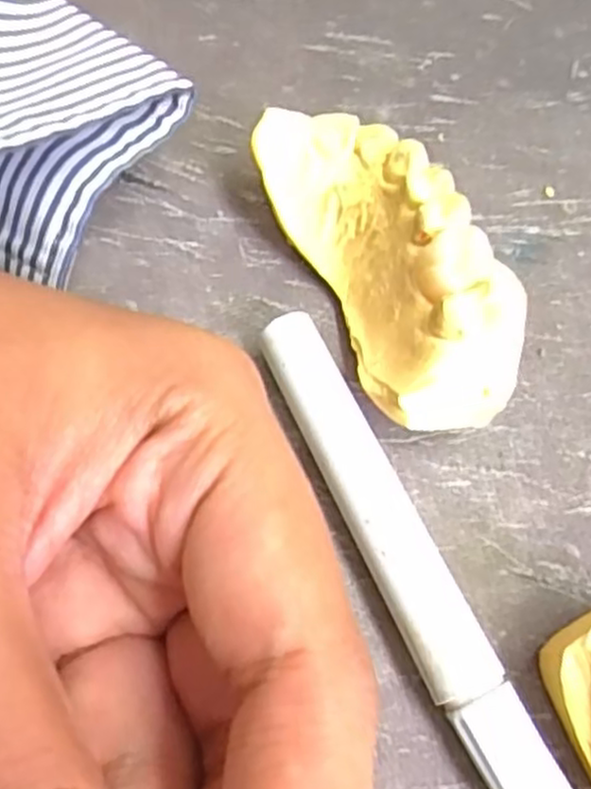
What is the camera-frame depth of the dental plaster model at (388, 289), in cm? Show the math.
Opposite edges: (322, 113), (484, 427)
Actual size across the line of sight ≈ 6.7 cm
Size in the image = sqrt((484 - 322)^2 + (427 - 113)^2) = 353 px
Focal length ≈ 750 px
Distance = focal length * actual size / size in the image = 750 * 6.7 / 353 = 14.2 cm
